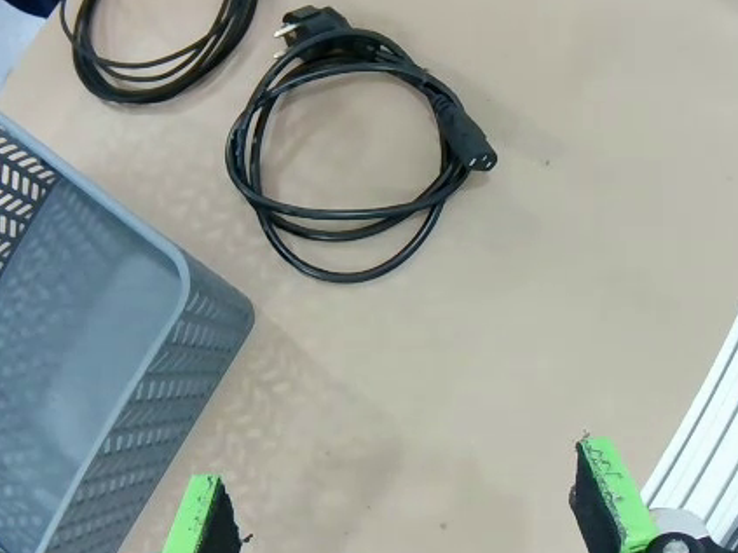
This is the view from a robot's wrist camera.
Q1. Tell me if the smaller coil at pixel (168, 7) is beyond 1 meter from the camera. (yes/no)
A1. No

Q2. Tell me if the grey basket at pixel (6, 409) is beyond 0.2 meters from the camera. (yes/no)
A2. Yes

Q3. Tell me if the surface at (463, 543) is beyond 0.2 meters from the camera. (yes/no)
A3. Yes

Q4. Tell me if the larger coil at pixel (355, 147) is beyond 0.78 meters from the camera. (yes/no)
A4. No

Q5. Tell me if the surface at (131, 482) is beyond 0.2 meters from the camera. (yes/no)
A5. Yes

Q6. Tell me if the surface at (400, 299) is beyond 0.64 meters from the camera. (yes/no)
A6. No

